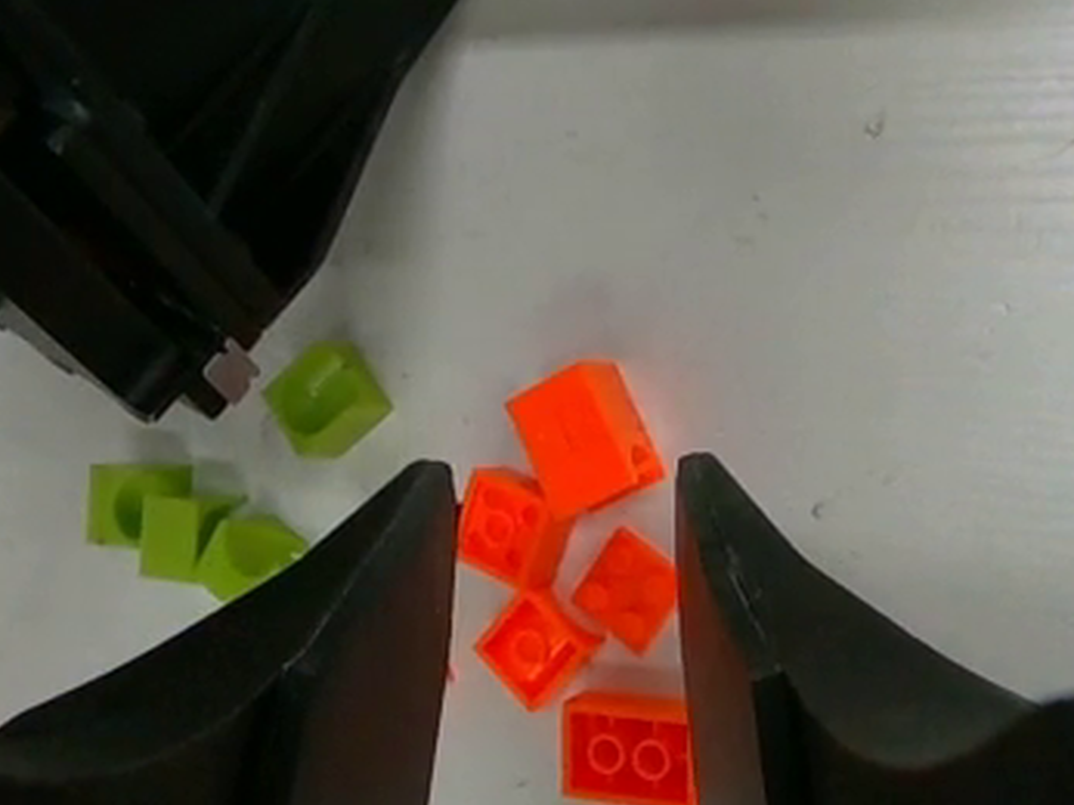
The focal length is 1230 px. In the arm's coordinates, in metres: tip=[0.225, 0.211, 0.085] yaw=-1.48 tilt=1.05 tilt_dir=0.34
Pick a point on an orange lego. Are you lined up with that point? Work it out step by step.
Orange lego: pixel (589, 447)
Spot straight below the gripper: (725, 480)
Offset right in the picture ~ -0.019 m
Offset up in the picture ~ 0.006 m
Picture right, in the arm's axes = (cos(yaw), sin(yaw)) = (cos(-1.48), sin(-1.48)) = (0.091, -0.996)
Picture up, in the arm's axes = (-sin(yaw), cos(yaw)) = (0.996, 0.091)
Move = offset right * picture right + offset up * picture up = -0.019 * (0.091, -0.996) + 0.006 * (0.996, 0.091) = (0.004, 0.019) m
Goal = tip + move = (0.225, 0.211) + (0.004, 0.019) = (0.229, 0.230) m
Length of the move = sqrt(0.004**2 + 0.019**2) = 0.019 m
Lined up (within 0.02 m)? 0.019 < 0.02, so yes
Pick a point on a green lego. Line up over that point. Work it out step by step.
Green lego: pixel (329, 400)
Spot straight below the gripper: (725, 480)
Offset right in the picture ~ -0.073 m
Offset up in the picture ~ 0.016 m
Picture right, in the arm's axes = (cos(yaw), sin(yaw)) = (cos(-1.48), sin(-1.48)) = (0.091, -0.996)
Picture up, in the arm's axes = (-sin(yaw), cos(yaw)) = (0.996, 0.091)
Move = offset right * picture right + offset up * picture up = -0.073 * (0.091, -0.996) + 0.016 * (0.996, 0.091) = (0.009, 0.074) m
Goal = tip + move = (0.225, 0.211) + (0.009, 0.074) = (0.234, 0.285) m
Length of the move = sqrt(0.009**2 + 0.074**2) = 0.075 m
Already lined up (within 0.02 m)? 0.075 >= 0.02, so no
